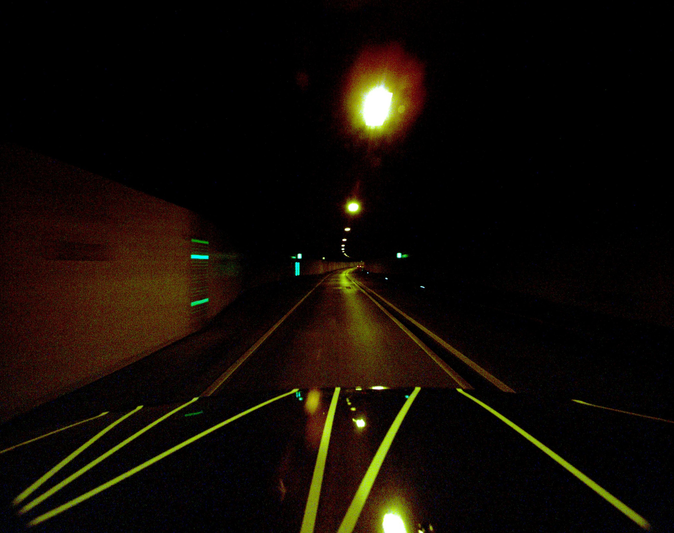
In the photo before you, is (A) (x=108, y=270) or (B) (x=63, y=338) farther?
(A) (x=108, y=270)

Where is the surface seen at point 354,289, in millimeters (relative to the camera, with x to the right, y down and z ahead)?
(1087, 1361, 15621)

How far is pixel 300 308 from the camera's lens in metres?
9.60

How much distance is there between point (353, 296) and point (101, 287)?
10326 mm

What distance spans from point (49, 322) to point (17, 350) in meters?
0.32

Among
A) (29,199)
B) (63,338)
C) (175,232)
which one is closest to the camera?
(29,199)

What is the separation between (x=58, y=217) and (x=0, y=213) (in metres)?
0.44

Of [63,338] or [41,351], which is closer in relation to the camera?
[41,351]

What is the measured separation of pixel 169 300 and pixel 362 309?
613cm

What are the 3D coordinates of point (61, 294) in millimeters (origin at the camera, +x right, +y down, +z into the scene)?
(-3076, 276, 2627)

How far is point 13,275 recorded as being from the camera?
2.24 m

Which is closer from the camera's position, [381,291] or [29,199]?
[29,199]

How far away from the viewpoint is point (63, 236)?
105 inches

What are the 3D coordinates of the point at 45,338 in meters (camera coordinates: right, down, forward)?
(-3.06, 0.72, 2.47)

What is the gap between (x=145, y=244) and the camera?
3.79 m

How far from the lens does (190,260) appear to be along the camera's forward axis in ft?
16.2

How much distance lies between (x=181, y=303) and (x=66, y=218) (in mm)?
2312

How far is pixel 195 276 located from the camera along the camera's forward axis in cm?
507

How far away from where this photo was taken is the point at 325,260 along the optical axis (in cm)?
5046

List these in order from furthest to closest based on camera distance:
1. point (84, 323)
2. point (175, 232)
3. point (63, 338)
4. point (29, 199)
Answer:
point (175, 232) > point (84, 323) > point (63, 338) > point (29, 199)

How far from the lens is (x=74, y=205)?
9.06ft

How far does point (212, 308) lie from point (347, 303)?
547 cm

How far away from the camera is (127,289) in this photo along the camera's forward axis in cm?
343
